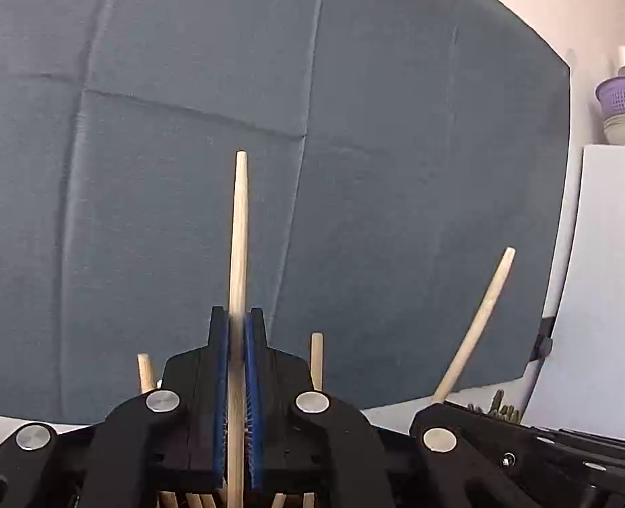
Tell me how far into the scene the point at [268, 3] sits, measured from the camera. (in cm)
about 33.8 cm

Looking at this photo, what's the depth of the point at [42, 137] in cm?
about 26.3 cm

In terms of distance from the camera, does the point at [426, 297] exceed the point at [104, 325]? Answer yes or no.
yes

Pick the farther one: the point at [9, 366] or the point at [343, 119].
the point at [343, 119]

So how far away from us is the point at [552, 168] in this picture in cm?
about 65.6 cm

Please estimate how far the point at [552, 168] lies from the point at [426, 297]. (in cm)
about 38.2 cm

